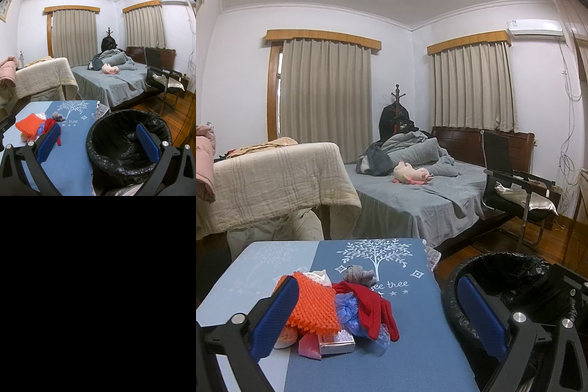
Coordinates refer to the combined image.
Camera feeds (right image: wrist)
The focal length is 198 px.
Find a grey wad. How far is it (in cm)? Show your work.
Pixel: (359, 274)
Endpoints: (345, 271), (376, 279)
Apparent size = √((376 − 345)² + (279 − 271)²) = 32 px
True size ≈ 7.1 cm
Depth = focal length × true size / apparent size = 198 × 7.1 / 32 = 43.9 cm
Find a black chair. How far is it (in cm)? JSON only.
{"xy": [497, 152], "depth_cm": 129.3}
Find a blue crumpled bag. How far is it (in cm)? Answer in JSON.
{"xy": [348, 308], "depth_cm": 29.4}
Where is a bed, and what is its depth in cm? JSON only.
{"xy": [410, 200], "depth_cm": 111.0}
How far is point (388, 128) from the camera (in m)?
2.99
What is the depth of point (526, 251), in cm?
132.0
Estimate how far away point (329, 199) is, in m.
0.85
